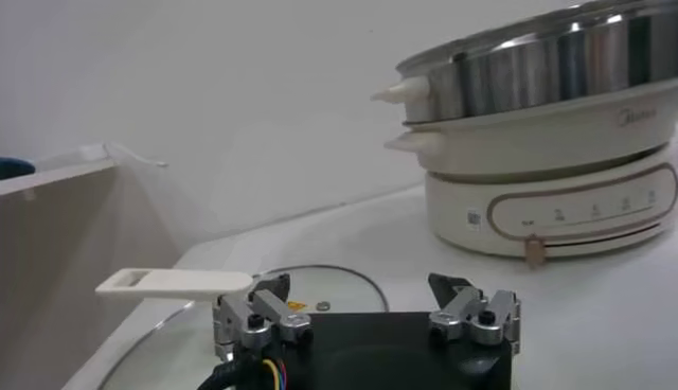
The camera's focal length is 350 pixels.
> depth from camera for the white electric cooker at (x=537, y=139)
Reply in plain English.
That's 30.3 cm.
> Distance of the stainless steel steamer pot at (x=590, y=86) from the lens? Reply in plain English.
The stainless steel steamer pot at (x=590, y=86) sits about 28.4 cm away.
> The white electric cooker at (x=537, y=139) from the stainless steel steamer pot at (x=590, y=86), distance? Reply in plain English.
Approximately 5.6 cm.
